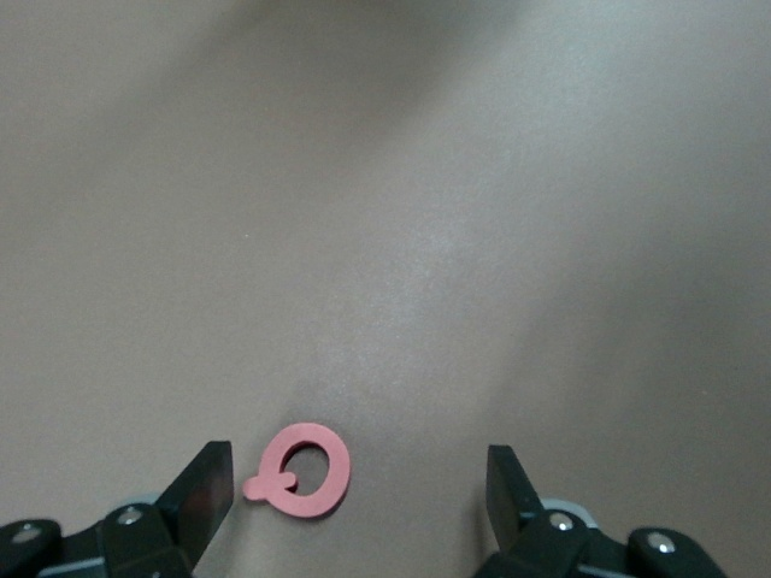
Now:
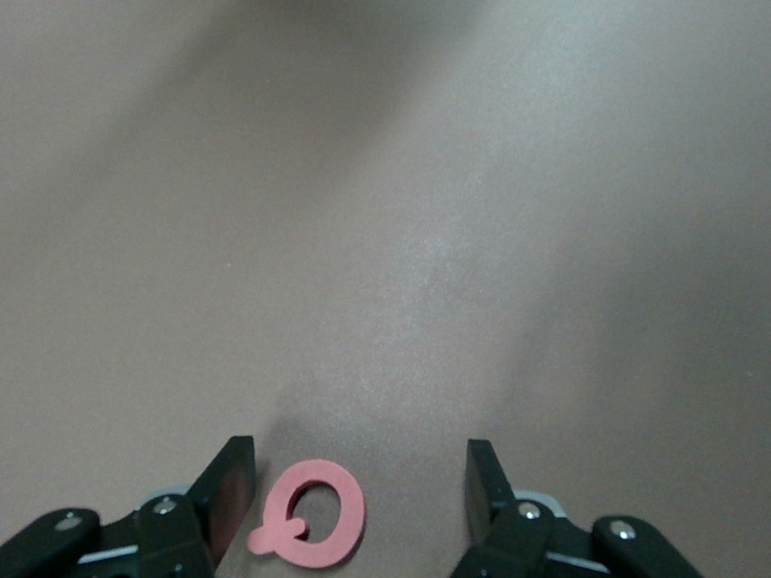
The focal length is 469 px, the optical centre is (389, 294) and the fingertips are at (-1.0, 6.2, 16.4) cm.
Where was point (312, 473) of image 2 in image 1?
[306, 434]
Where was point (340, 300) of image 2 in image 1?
[347, 282]
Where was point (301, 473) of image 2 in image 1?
[296, 434]
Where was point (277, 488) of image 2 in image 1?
[274, 444]
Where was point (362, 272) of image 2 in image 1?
[369, 258]
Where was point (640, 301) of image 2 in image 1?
[618, 317]
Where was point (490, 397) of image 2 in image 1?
[473, 387]
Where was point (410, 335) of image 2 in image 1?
[407, 321]
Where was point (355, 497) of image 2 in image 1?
[343, 460]
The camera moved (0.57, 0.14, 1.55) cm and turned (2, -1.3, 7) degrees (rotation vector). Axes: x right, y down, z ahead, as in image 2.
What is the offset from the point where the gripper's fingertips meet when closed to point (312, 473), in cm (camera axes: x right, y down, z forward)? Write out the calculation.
Match in image 1: (306, 434)
Lens distortion: small
Corrected for the turn = (306, 434) rotated by (-2, 1.3, -7) degrees = (335, 460)
Disparity in x = 335 − 312 = 23 px
Pixels from centre = 335 − 389 = -54 px
Depth = (focal length × move right − pixels from centre × move ahead) / disparity = (469 × 0.57 − (-54) × 1.55) / 23 = (267.33 − (-83.7)) / 23 = 351.03 / 23 = 15.3 cm
Right of the camera = (x − centre x) × depth / focal length = (312 − 389) × 15.3 / 469 = -2.5 cm
Down from the camera = (y − centre y) × depth / focal length = (473 − 294) × 15.3 / 469 = 5.8 cm
Offset = (right, down, depth) − fingertips = (-2.5, 5.8, 15.3) − (-1.0, 6.2, 16.4) = (-1.5, -0.4, -1.1) cm
Between the fingers? yes
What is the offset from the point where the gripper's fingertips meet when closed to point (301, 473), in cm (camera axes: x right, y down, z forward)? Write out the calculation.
Match in image 1: (296, 434)
Lens distortion: small
Corrected for the turn = (296, 434) rotated by (-2, 1.3, -7) degrees = (325, 461)
Disparity in x = 325 − 301 = 24 px
Pixels from centre = 325 − 389 = -64 px
Depth = (focal length × move right − pixels from centre × move ahead) / disparity = (469 × 0.57 − (-64) × 1.55) / 24 = (267.33 − (-99.2)) / 24 = 366.53 / 24 = 15.3 cm
Right of the camera = (x − centre x) × depth / focal length = (301 − 389) × 15.3 / 469 = -2.9 cm
Down from the camera = (y − centre y) × depth / focal length = (473 − 294) × 15.3 / 469 = 5.8 cm
Offset = (right, down, depth) − fingertips = (-2.9, 5.8, 15.3) − (-1.0, 6.2, 16.4) = (-1.9, -0.4, -1.1) cm
Between the fingers? yes
